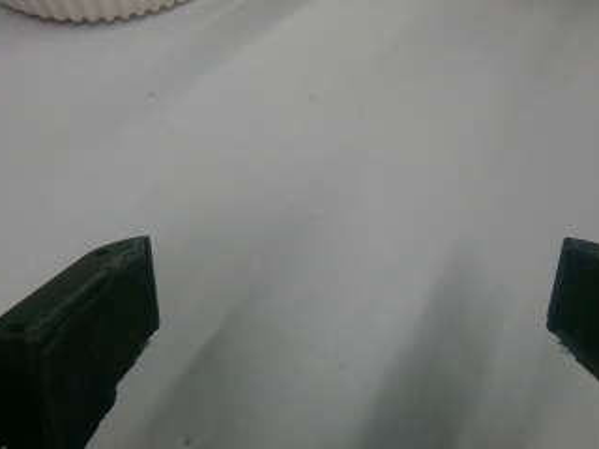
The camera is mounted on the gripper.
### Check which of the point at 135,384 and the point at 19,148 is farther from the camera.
That would be the point at 19,148.

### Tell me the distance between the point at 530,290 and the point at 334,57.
I get 136 millimeters.

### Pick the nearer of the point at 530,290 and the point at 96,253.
That's the point at 96,253.

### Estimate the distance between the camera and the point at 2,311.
About 122 millimeters.

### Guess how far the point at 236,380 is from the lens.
115 millimeters.

